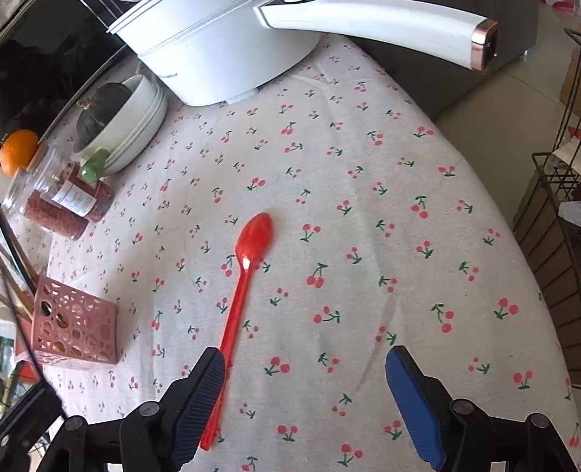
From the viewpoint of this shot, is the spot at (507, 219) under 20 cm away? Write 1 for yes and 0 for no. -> 0
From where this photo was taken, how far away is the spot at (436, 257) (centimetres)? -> 16.2 cm.
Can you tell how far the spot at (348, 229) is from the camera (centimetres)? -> 19.6 cm.
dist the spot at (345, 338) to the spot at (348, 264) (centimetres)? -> 4.9 cm.
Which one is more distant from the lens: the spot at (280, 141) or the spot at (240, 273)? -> The spot at (280, 141).
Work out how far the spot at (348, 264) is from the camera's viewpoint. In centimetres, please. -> 18.4 cm.
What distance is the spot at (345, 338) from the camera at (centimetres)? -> 16.3 cm.
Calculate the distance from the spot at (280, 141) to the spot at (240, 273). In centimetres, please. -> 13.1 cm.
